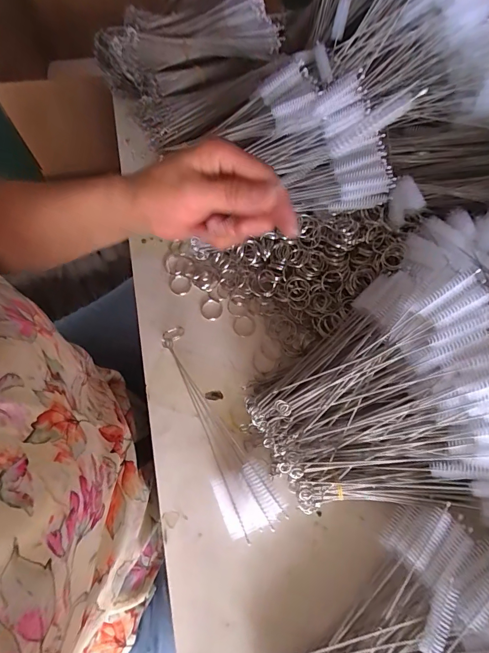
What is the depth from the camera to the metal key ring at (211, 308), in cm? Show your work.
Edges: (200, 310), (223, 310)
Physical size parallel to the image plane ≈ 2.5 cm
Size in the image = 223 - 200 = 23 px
Focal length ≈ 360 px
Distance from the camera = focal length · physical size / size in the image = 360 · 2.5 / 23 = 39.1 cm
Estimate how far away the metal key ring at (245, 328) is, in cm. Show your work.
Edges: (232, 326), (255, 326)
Physical size parallel to the image plane ≈ 2.6 cm
Size in the image = 255 - 232 = 23 px
Distance from the camera = focal length · physical size / size in the image = 360 · 2.6 / 23 = 40.7 cm
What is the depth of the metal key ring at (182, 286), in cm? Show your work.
Edges: (169, 284), (192, 284)
Physical size parallel to the image plane ≈ 2.7 cm
Size in the image = 192 - 169 = 23 px
Distance from the camera = focal length · physical size / size in the image = 360 · 2.7 / 23 = 42.3 cm
